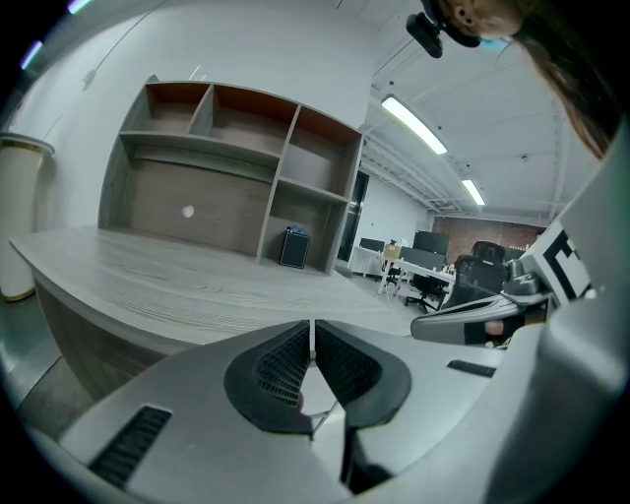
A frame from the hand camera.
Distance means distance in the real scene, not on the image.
Q1. Measure how far pixel (312, 272) and pixel (288, 287) are from each other. Tell me briefly.
A1. I'd say 191 mm.

Q2. Measure how far pixel (330, 202) and pixel (249, 137) are from each other. Tell me briefly.
A2. I'd say 398 mm.

Q3. Measure how far pixel (418, 190) and pixel (235, 254) are from each other. Tell me briefly.
A3. I'd say 4846 mm.

Q4. How far into the scene is pixel (227, 260), counting from the camera? Tell me briefly.
A4. Looks like 397 mm.

